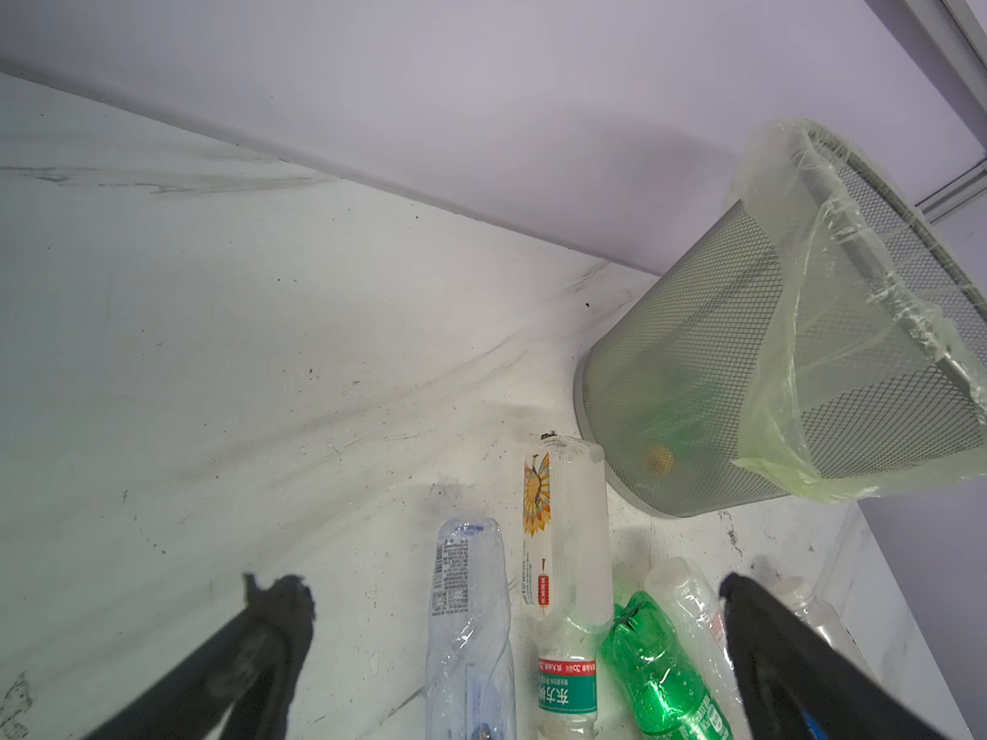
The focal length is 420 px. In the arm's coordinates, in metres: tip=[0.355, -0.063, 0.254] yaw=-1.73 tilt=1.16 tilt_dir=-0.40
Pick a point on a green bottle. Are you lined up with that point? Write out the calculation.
Green bottle: pixel (677, 713)
Going straight down, the gripper lands at: (344, 653)
Offset right in the image ≈ 0.232 m
Offset up in the image ≈ -0.032 m
Image right, in the arm's axes = (cos(yaw), sin(yaw)) = (cos(-1.73), sin(-1.73)) = (-0.159, -0.987)
Image up, in the arm's axes = (-sin(yaw), cos(yaw)) = (0.987, -0.159)
Move = offset right × image right + offset up × image up = 0.232 × (-0.159, -0.987) + (-0.032) × (0.987, -0.159) = (-0.068, -0.224) m
Target = tip + move = (0.355, -0.063) + (-0.068, -0.224) = (0.287, -0.287) m
Length of the move = √((-0.068)² + (-0.224)²) = 0.234 m
Lined up (within 0.02 m)? 0.234 ≥ 0.02, so no
